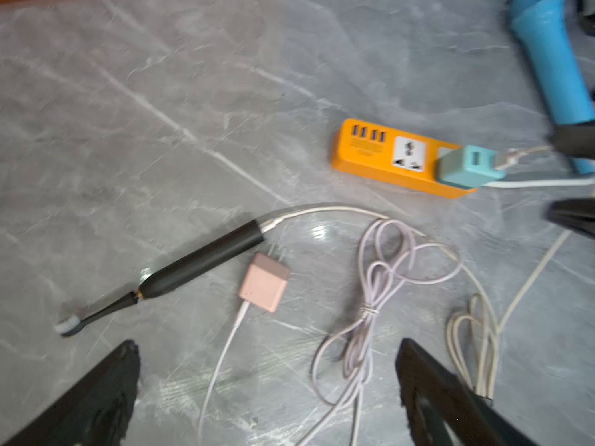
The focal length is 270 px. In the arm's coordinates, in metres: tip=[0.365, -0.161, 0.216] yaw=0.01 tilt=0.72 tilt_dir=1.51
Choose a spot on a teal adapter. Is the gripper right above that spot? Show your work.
Teal adapter: at (462, 167)
Where the gripper would land: (258, 302)
Offset right in the image ≈ 0.190 m
Offset up in the image ≈ 0.117 m
Image right, in the arm's axes = (cos(yaw), sin(yaw)) = (cos(0.01), sin(0.01)) = (1.000, 0.010)
Image up, in the arm's axes = (-sin(yaw), cos(yaw)) = (-0.010, 1.000)
Move = offset right × image right + offset up × image up = 0.190 × (1.000, 0.010) + 0.117 × (-0.010, 1.000) = (0.189, 0.119) m
Goal = tip + move = (0.365, -0.161) + (0.189, 0.119) = (0.554, -0.042) m
Length of the move = √(0.189² + 0.119²) = 0.223 m
Lined up (within 0.02 m)? 0.223 ≥ 0.02, so no
